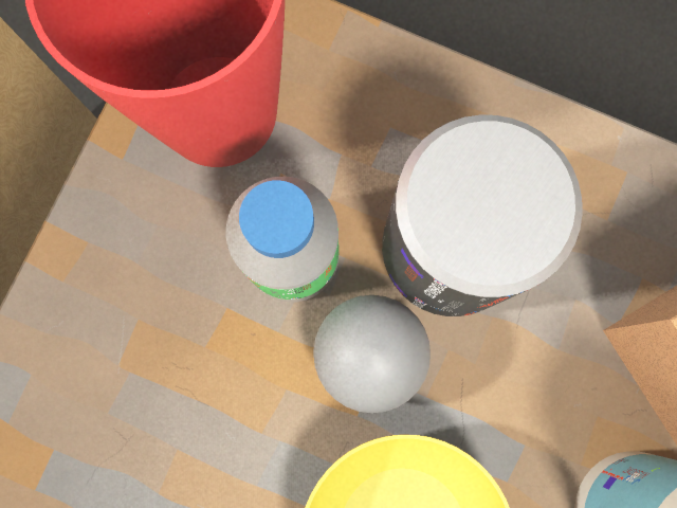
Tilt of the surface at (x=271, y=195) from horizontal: 0 degrees
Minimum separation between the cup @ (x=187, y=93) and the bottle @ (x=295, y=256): 26 mm
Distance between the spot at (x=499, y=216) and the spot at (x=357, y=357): 94 mm
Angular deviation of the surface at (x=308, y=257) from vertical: 31 degrees
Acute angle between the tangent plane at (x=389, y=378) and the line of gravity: 60 degrees
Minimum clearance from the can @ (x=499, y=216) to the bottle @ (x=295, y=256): 23 mm
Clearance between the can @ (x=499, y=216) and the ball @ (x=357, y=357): 6 mm
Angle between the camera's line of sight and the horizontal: 81 degrees
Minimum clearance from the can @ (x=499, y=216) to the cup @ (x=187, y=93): 67 mm
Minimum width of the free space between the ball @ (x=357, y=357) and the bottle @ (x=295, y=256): 13 mm
